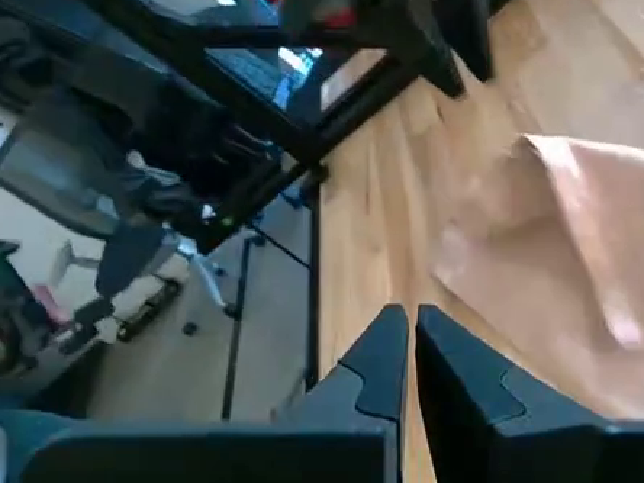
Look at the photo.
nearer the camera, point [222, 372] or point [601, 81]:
point [601, 81]
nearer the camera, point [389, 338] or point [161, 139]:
point [389, 338]
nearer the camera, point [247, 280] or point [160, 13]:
point [160, 13]
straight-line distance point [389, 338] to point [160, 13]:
52.1cm
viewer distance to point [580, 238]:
29.8cm
